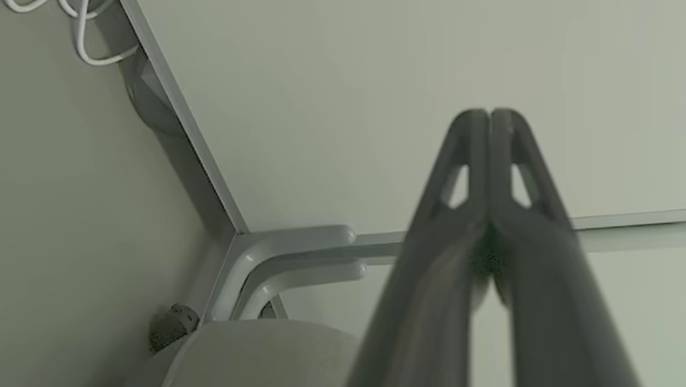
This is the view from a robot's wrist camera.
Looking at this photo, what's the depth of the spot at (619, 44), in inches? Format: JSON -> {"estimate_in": 26.0}
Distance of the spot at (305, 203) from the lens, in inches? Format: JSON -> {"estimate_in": 37.3}
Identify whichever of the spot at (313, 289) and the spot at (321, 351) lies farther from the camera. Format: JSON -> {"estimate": "spot at (313, 289)"}
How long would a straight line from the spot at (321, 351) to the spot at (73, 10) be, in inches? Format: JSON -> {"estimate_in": 19.8}
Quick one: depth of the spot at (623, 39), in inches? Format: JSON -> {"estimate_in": 25.8}
